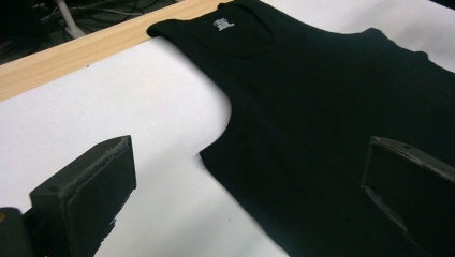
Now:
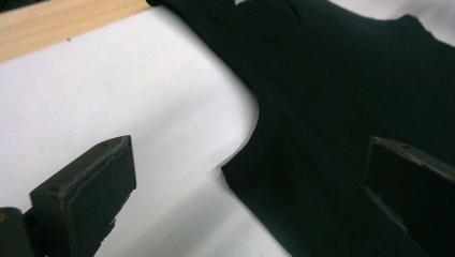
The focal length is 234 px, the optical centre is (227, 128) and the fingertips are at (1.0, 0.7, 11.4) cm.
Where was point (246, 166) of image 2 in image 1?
[219, 151]
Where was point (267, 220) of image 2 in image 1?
[236, 192]
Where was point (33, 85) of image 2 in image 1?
[61, 99]
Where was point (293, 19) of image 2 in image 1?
[268, 39]
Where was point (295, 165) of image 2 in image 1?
[260, 151]
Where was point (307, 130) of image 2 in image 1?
[272, 124]
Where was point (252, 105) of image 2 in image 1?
[227, 106]
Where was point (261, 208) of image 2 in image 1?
[231, 183]
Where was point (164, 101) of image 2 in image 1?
[157, 106]
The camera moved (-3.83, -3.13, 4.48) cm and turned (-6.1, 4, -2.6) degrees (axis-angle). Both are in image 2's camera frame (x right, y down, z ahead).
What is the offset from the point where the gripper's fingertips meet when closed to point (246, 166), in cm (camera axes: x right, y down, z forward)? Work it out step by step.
In image 1: (219, 151)
Lens distortion: small
Without the rotation = (219, 151) rotated by (6.1, -4, 2.6) degrees = (202, 125)
Disparity in x = 202 − 246 = -44 px
Pixels from centre = 202 − 227 = -25 px
Depth = (focal length × move right − pixels from centre × move ahead) ÷ disparity = (234 × (-3.83) − (-25) × 4.48) ÷ (-44) = (-896.22 − (-112)) ÷ (-44) = -784.22 ÷ (-44) = 17.8 cm
Right of the camera = (x − centre x) × depth ÷ focal length = (246 − 227) × 17.8 ÷ 234 = 1.4 cm
Down from the camera = (y − centre y) × depth ÷ focal length = (166 − 128) × 17.8 ÷ 234 = 2.9 cm
Offset = (right, down, depth) − fingertips = (1.4, 2.9, 17.8) − (1.0, 0.7, 11.4) = (0.4, 2.2, 6.4) cm
Between the fingers? no
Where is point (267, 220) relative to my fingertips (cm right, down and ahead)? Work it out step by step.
In image 1: (236, 192)
Lens distortion: small
Without the rotation = (236, 192) rotated by (6.1, -4, 2.6) degrees = (217, 166)
Disparity in y = 166 − 220 = -54 px
Pixels from centre = 166 − 128 = 38 px
Depth = (focal length × move down − pixels from centre × move ahead) ÷ disparity = (234 × (-3.13) − 38 × 4.48) ÷ (-54) = (-732.42 − 170.24) ÷ (-54) = -902.66 ÷ (-54) = 16.7 cm
Right of the camera = (x − centre x) × depth ÷ focal length = (267 − 227) × 16.7 ÷ 234 = 2.9 cm
Down from the camera = (y − centre y) × depth ÷ focal length = (220 − 128) × 16.7 ÷ 234 = 6.6 cm
Offset = (right, down, depth) − fingertips = (2.9, 6.6, 16.7) − (1.0, 0.7, 11.4) = (1.9, 5.9, 5.3) cm
Between the fingers? no
